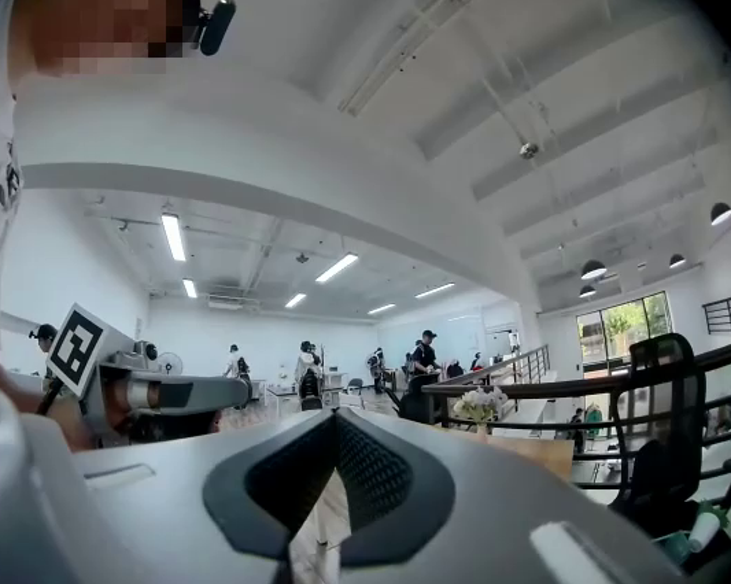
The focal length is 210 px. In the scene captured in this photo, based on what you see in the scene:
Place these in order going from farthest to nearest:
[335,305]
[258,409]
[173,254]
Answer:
[335,305] > [258,409] > [173,254]

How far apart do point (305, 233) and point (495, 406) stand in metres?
3.90

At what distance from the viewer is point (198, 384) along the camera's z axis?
0.398 ft

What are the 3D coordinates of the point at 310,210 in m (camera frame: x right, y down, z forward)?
(-0.334, -0.516, 1.232)

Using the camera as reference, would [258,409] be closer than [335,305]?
Yes

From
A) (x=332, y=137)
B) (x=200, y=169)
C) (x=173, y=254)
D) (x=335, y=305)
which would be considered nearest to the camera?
(x=200, y=169)

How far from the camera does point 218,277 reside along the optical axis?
4689 mm

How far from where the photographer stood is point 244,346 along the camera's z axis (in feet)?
17.22

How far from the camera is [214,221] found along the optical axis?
281.1cm

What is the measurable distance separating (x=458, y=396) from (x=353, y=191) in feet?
5.31

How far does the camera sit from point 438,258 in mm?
2071

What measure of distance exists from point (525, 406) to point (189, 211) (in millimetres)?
6535

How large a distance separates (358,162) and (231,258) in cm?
377.1

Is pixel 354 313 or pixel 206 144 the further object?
pixel 354 313

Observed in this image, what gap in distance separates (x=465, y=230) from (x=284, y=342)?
5508 mm

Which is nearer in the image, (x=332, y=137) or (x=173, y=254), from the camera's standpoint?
(x=332, y=137)

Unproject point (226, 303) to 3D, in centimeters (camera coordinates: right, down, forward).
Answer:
(-394.3, 28.2, 514.3)

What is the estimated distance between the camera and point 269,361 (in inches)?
216.22

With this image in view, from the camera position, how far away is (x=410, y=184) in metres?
2.04

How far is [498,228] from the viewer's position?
4.17 metres

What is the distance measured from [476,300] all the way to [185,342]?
8272 millimetres

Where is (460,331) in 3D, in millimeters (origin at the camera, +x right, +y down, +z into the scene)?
(2680, 1063, 5584)

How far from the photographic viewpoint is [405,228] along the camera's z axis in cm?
170.5
